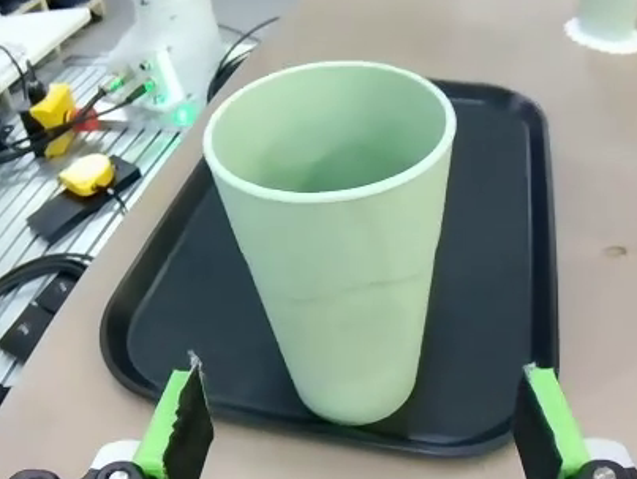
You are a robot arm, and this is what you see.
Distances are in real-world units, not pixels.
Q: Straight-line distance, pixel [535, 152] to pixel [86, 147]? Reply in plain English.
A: The 3D distance between pixel [535, 152] and pixel [86, 147] comes to 61 centimetres.
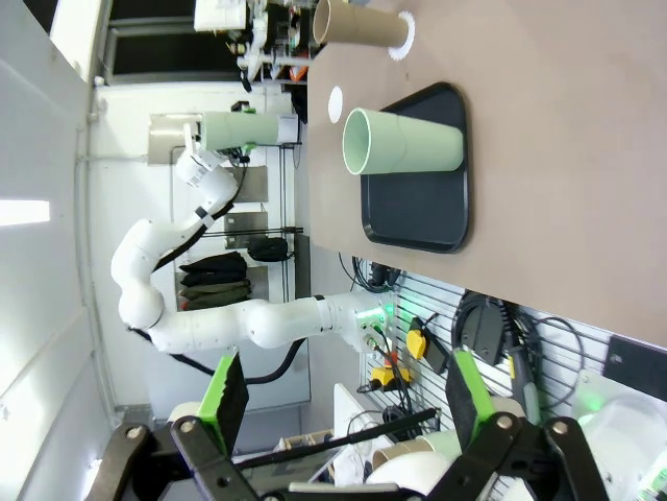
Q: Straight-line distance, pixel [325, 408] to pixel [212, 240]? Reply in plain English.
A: The 3D distance between pixel [325, 408] and pixel [212, 240] comes to 229 centimetres.
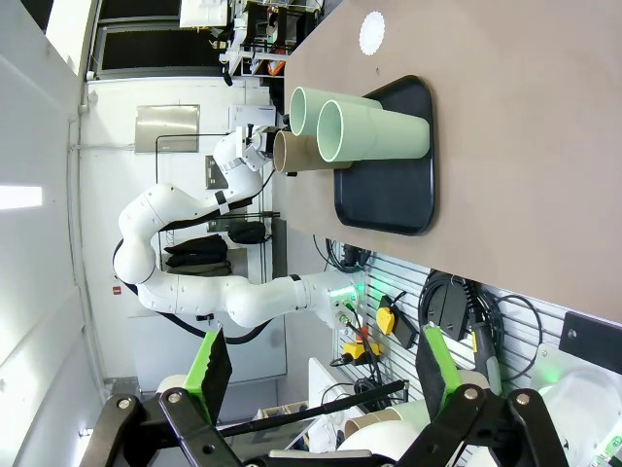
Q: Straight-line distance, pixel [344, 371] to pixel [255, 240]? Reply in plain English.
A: The 3D distance between pixel [344, 371] and pixel [255, 240] comes to 314 centimetres.
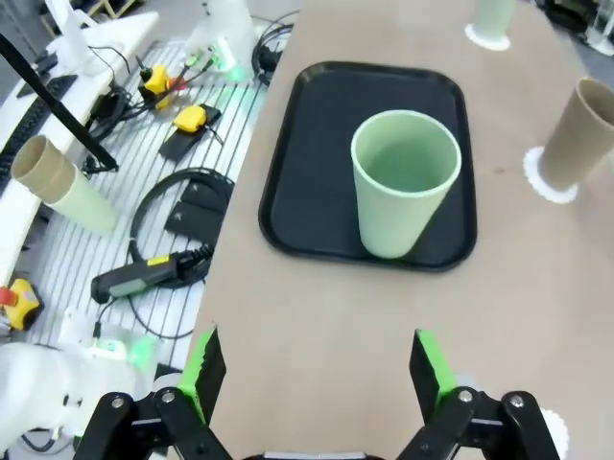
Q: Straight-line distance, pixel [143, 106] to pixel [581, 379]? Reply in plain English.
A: The 3D distance between pixel [143, 106] and pixel [581, 379] comes to 95 centimetres.
